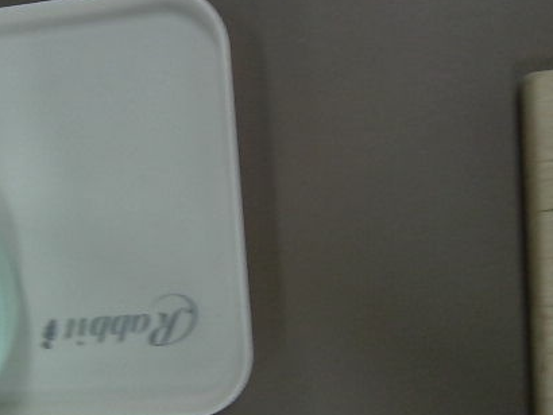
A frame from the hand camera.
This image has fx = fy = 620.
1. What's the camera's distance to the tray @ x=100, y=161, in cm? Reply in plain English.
Roughly 32.5 centimeters.
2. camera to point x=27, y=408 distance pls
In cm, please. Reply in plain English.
It's about 34.0 centimeters away.
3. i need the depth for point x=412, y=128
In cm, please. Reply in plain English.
I'd estimate 31.2 centimeters.
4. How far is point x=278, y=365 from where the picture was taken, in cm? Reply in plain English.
Depth: 33.0 centimeters.
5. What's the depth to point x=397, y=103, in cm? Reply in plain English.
I'd estimate 31.1 centimeters.
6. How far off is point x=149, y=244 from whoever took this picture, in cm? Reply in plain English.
It's 32.7 centimeters away.
